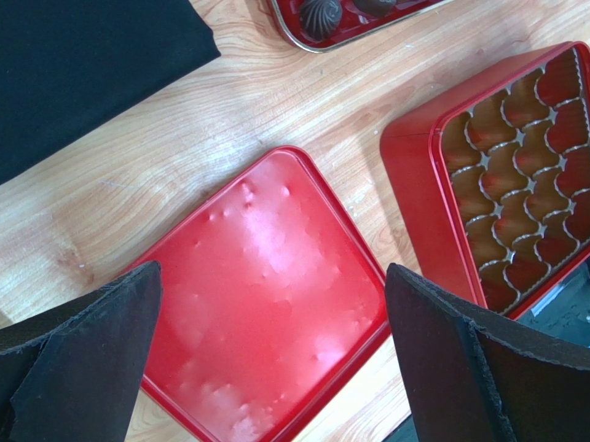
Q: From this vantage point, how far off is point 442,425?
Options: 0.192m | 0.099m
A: 0.099m
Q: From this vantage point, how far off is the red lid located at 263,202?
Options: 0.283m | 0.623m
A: 0.283m
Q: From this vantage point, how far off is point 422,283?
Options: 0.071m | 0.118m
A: 0.118m
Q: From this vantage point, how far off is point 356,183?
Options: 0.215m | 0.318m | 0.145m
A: 0.318m
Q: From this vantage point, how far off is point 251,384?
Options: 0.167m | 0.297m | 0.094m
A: 0.297m
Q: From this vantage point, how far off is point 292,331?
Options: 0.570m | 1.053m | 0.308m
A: 0.308m
